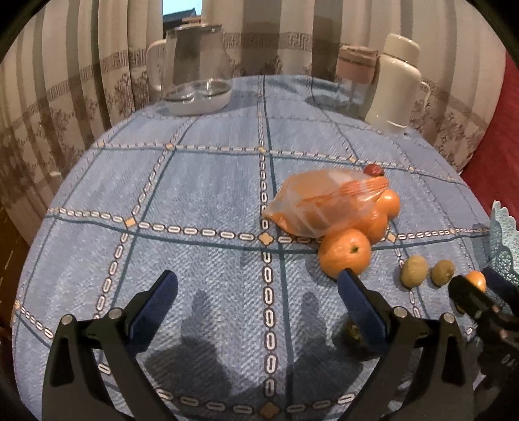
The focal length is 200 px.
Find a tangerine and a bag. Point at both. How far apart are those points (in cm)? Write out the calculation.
Tangerine: pixel (344, 249), depth ≈ 12.3 cm
Bag: pixel (316, 203), depth ≈ 12.2 cm
Difference across the image ≈ 3.7 cm
Depth difference = 12.3 - 12.2 = 0.1 cm
Total distance = sqrt(difference across the image^2 + depth difference^2) = sqrt(3.7^2 + 0.1^2) = 3.7 cm
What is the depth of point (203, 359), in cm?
9.4
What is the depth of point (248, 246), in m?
0.16
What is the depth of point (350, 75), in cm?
31.1
